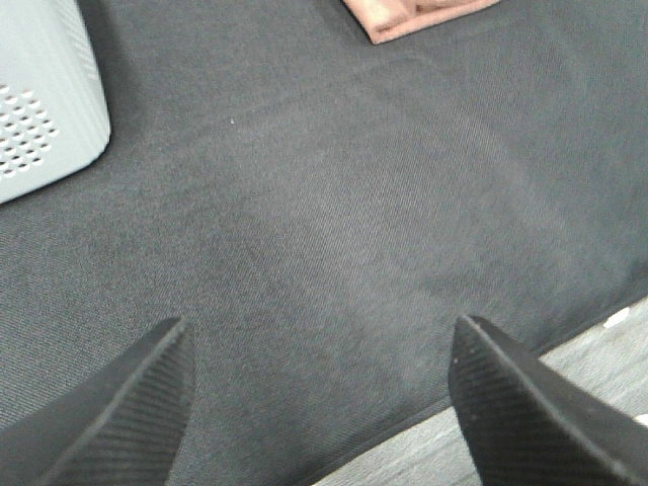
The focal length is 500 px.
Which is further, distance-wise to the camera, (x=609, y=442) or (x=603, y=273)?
(x=603, y=273)

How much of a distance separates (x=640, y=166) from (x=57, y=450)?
48.6cm

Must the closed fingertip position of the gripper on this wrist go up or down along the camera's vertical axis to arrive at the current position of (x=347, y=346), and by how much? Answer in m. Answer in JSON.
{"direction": "down", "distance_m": 0.056}

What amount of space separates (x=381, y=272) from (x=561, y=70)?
287mm

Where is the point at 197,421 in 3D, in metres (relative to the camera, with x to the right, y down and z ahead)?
(-0.080, 0.129, 0.322)

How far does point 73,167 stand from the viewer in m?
0.402

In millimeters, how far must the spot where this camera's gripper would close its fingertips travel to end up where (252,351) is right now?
237

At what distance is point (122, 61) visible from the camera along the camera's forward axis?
1.577 ft

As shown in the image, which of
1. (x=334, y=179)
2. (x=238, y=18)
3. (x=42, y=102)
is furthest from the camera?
(x=238, y=18)

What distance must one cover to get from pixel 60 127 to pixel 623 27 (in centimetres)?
54.4

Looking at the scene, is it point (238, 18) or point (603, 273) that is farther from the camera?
point (238, 18)

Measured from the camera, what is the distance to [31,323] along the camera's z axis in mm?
352

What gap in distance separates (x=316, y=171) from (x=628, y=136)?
282 mm

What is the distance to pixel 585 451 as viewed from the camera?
0.067 metres

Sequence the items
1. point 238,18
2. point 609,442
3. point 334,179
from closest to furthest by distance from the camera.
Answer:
point 609,442, point 334,179, point 238,18

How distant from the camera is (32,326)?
0.351 metres

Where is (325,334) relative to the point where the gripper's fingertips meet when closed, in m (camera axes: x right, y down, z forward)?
(0.002, 0.049, 0.232)

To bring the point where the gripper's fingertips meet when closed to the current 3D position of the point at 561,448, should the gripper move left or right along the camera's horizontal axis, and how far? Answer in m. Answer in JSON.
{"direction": "right", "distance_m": 0.034}

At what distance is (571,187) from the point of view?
16.58 inches

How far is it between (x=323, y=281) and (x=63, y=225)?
0.207 m

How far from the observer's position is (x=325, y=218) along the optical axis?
0.400 meters

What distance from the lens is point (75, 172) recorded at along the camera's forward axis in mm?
415

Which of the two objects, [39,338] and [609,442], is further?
[39,338]

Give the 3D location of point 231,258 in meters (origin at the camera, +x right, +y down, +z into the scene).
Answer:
(-0.069, 0.029, 0.380)

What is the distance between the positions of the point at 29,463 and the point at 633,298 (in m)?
0.411

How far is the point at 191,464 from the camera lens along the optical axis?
310 millimetres

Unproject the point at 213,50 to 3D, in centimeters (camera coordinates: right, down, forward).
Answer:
(-10.7, -16.7, 49.2)
